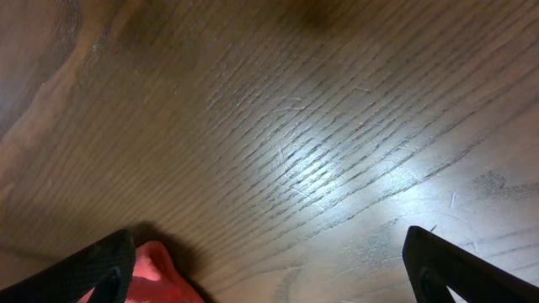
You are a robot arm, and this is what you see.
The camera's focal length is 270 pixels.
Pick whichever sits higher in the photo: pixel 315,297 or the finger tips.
The finger tips
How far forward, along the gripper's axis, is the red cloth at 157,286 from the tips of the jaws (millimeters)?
71 millimeters
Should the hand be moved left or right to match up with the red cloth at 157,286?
Left
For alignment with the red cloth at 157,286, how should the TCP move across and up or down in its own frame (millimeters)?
Left 83 millimeters; down 108 millimeters
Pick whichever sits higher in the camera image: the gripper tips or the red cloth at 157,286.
The gripper tips
